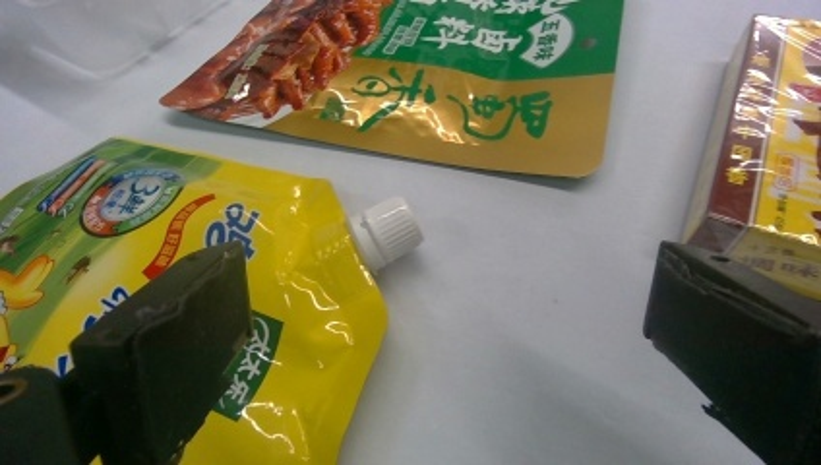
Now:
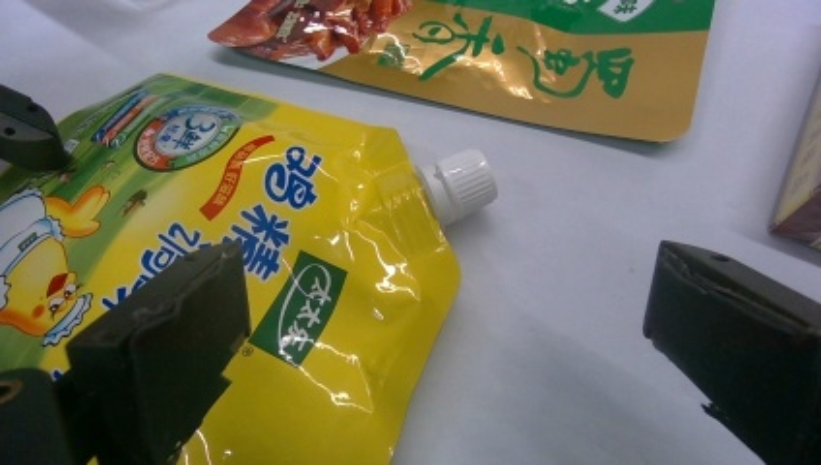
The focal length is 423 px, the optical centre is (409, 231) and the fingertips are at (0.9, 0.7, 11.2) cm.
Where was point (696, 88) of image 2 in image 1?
[606, 125]
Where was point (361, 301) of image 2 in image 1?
[297, 349]
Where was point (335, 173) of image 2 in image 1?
[273, 226]
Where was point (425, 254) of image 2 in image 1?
[355, 301]
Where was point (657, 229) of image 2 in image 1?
[580, 260]
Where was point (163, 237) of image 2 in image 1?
[106, 301]
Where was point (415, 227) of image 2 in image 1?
[346, 275]
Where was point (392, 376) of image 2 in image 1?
[325, 423]
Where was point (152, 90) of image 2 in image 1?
[101, 155]
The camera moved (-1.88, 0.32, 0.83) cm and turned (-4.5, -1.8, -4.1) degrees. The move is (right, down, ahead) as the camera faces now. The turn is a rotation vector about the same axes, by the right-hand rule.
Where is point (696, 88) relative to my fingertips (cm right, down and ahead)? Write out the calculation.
Same point in image 1: (606, 125)
Lens distortion: small
Corrected for the turn = (606, 125) rotated by (4.5, 1.8, 4.1) degrees = (636, 103)
Disparity in x = 636 - 696 = -60 px
Pixels from centre = 636 - 409 = 227 px
Depth = (focal length * move right - pixels from centre * move ahead) / disparity = (423 * (-1.88) - 227 * 0.83) / (-60) = (-795.24 - 188.41) / (-60) = -983.65 / (-60) = 16.4 cm
Right of the camera ≈ 11.3 cm
Down from the camera ≈ -5.6 cm
From the fingertips = (right, down, depth) - fingertips = (11.3, -5.6, 16.4) - (0.9, 0.7, 11.2) = (10.4, -6.3, 5.2) cm
If I closed now, would that point be between the fingertips? no
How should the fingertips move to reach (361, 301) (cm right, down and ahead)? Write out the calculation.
Same point in image 1: (297, 349)
Lens distortion: small
Corrected for the turn = (297, 349) rotated by (4.5, 1.8, 4.1) degrees = (306, 306)
Disparity in x = 306 - 361 = -55 px
Pixels from centre = 306 - 409 = -103 px
Depth = (focal length * move right - pixels from centre * move ahead) / disparity = (423 * (-1.88) - (-103) * 0.83) / (-55) = (-795.24 - (-85.49)) / (-55) = -709.75 / (-55) = 12.9 cm
Right of the camera = (x - centre x) * depth / focal length = (361 - 409) * 12.9 / 423 = -1.5 cm
Down from the camera = (y - centre y) * depth / focal length = (301 - 231) * 12.9 / 423 = 2.1 cm
From the fingertips = (right, down, depth) - fingertips = (-1.5, 2.1, 12.9) - (0.9, 0.7, 11.2) = (-2.4, 1.4, 1.7) cm
If I closed now, would that point be between the fingertips? no
